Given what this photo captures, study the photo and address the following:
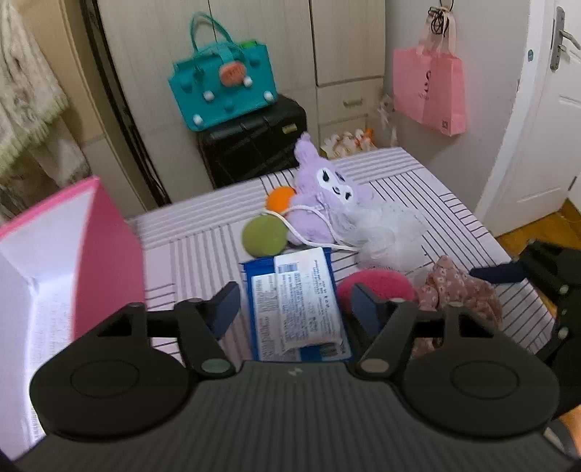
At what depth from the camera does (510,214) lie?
33.98 inches

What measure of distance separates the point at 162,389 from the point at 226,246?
236 millimetres

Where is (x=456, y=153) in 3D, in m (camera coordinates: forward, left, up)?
(0.781, -0.560, 0.246)

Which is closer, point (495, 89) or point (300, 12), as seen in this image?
point (495, 89)

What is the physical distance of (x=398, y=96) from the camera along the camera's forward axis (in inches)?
34.06

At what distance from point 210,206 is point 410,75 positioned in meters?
0.832

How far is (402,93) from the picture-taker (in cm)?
84.0

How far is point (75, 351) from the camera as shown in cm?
4.8

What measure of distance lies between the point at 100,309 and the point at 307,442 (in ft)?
0.532

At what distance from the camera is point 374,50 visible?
35.53 inches

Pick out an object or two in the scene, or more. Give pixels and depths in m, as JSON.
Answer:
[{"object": "pink box", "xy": [105, 247], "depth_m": 0.174}, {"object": "white wipes pack", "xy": [298, 301], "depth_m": 0.204}, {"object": "black case", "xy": [254, 142], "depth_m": 0.776}, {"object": "orange ball", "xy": [280, 198], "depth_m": 0.266}, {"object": "pink tote", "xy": [432, 91], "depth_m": 0.706}, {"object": "blue pack", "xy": [254, 327], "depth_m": 0.206}]

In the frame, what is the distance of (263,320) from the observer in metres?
0.203

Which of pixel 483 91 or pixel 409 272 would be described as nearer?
pixel 409 272

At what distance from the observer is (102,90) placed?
0.764 metres

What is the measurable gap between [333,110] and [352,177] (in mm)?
836

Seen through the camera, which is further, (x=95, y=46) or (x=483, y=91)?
(x=483, y=91)

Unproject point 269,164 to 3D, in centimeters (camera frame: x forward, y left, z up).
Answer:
(84.9, 7.4, 19.3)

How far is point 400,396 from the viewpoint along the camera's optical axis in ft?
0.146
